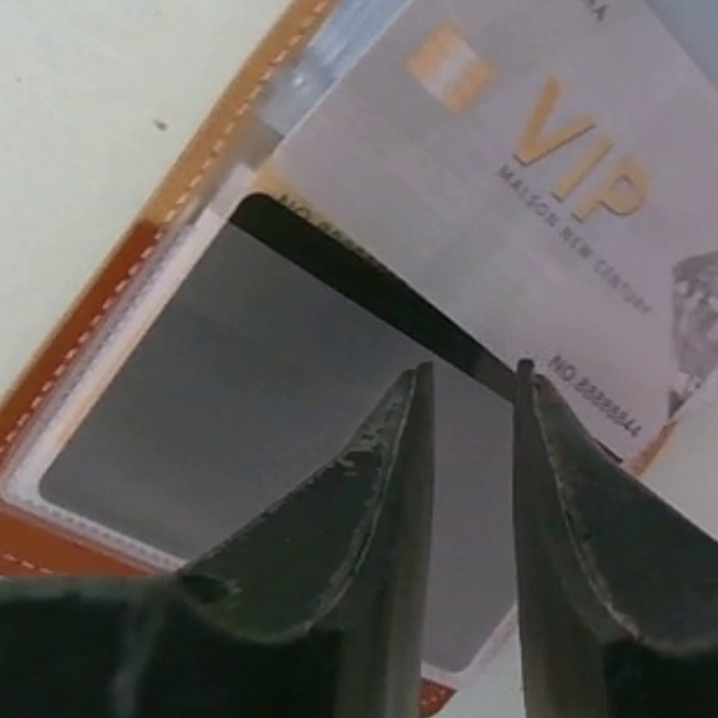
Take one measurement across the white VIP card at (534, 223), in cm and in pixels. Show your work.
True size ≈ 5.3 cm
Endpoints: (451, 317), (684, 55)
Size in the image = √((684 − 451)² + (317 − 55)²) = 351 px
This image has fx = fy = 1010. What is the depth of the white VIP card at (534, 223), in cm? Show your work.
Distance from the camera = focal length × true size ÷ size in the image = 1010 × 5.3 ÷ 351 = 15.3 cm
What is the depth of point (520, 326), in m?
0.160
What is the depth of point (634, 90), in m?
0.151
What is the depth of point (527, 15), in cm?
14.1
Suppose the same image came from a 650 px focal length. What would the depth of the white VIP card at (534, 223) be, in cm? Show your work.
Distance from the camera = focal length × true size ÷ size in the image = 650 × 5.3 ÷ 351 = 9.8 cm
